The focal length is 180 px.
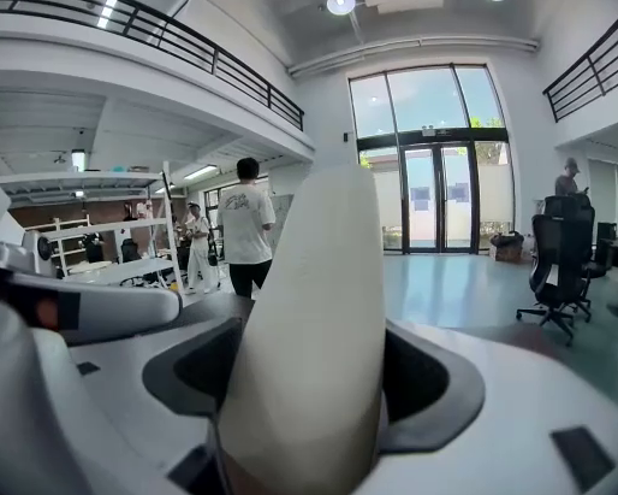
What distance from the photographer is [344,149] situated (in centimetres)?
339.2

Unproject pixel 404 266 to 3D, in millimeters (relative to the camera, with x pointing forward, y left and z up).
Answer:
(2953, -1649, -356)

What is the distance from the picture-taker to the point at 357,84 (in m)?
3.008

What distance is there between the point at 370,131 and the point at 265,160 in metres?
2.451

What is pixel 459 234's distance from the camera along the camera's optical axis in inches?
118.19

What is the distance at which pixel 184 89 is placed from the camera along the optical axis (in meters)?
1.155

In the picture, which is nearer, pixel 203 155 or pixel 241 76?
pixel 241 76

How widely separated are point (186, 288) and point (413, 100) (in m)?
5.786

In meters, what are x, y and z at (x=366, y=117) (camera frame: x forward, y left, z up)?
(3.178, -1.232, 2.720)

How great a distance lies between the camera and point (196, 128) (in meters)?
1.987

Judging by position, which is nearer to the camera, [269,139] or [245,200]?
[245,200]

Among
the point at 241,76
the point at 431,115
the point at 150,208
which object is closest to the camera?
the point at 150,208

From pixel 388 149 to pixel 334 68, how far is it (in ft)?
7.476

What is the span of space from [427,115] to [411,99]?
0.462m

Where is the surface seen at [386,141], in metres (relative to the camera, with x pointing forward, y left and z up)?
(3.166, -1.603, 2.127)

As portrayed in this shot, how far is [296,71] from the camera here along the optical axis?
9.771ft

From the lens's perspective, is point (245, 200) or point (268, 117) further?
point (268, 117)

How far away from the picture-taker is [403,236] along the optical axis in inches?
139.15

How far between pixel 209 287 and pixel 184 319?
2.949m

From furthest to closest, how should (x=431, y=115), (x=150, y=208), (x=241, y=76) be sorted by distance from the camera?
(x=431, y=115)
(x=241, y=76)
(x=150, y=208)

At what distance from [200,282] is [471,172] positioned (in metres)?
5.618

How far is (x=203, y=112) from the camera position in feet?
4.700

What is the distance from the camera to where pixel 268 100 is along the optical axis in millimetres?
2469
